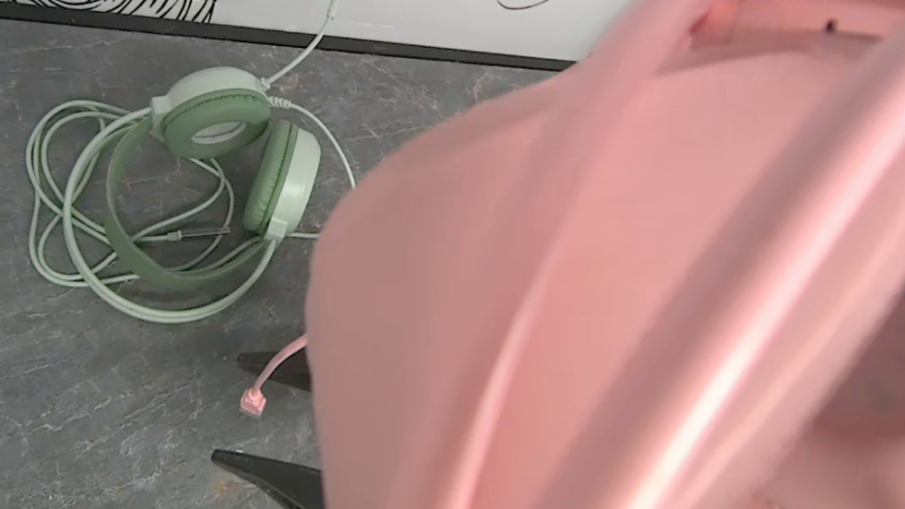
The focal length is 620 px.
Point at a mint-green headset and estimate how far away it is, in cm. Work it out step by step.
Position in the image: (216, 109)
Edge pixels: (162, 95), (223, 309)
Apparent span = sqrt((223 - 162)^2 + (309 - 95)^2) = 223 px
Physical span ≈ 18.7 cm
Distance = focal length * physical span / apparent span = 620 * 18.7 / 223 = 52.0 cm
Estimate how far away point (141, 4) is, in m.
0.694
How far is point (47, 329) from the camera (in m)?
0.490
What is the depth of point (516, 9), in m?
0.862
